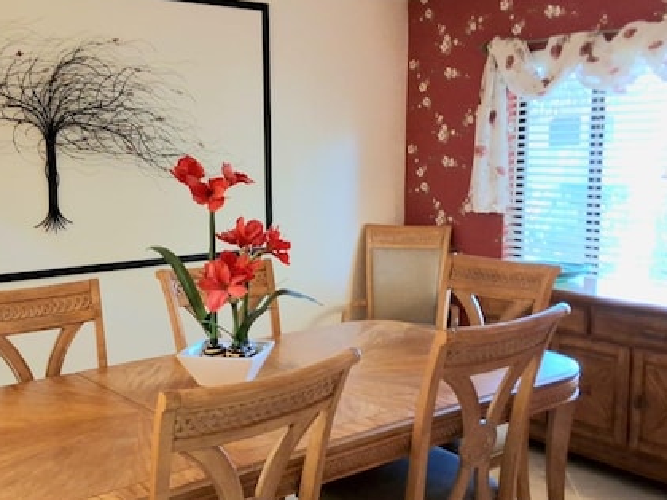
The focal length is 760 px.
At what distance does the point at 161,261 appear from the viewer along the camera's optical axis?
12.3 ft

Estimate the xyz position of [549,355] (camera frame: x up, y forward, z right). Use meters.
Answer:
(-0.35, 2.58, 0.72)

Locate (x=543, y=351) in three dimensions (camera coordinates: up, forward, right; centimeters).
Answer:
(-28, 213, 58)

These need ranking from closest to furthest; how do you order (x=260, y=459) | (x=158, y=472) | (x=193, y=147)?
(x=158, y=472)
(x=260, y=459)
(x=193, y=147)

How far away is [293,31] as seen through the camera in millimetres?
4128

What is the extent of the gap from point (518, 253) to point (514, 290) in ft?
4.88

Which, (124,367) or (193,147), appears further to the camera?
(193,147)

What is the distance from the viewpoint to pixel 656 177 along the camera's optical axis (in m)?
3.63

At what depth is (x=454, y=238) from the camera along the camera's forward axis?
174 inches

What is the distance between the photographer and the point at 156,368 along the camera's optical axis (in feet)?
7.70

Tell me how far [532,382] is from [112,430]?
1144 millimetres

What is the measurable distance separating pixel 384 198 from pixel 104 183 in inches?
69.9

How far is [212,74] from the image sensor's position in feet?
12.6

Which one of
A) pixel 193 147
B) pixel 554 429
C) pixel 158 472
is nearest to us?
pixel 158 472

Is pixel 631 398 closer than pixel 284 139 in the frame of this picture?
Yes

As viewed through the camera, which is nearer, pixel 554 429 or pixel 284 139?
pixel 554 429

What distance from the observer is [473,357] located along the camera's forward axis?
189 centimetres

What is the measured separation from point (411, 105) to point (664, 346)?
2.14 metres

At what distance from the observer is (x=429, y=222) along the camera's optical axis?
4583mm

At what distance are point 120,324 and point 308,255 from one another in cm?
116

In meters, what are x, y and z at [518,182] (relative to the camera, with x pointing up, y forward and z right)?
(0.36, 4.18, 0.99)

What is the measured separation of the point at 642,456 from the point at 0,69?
3138mm

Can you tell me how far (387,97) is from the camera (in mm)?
4582
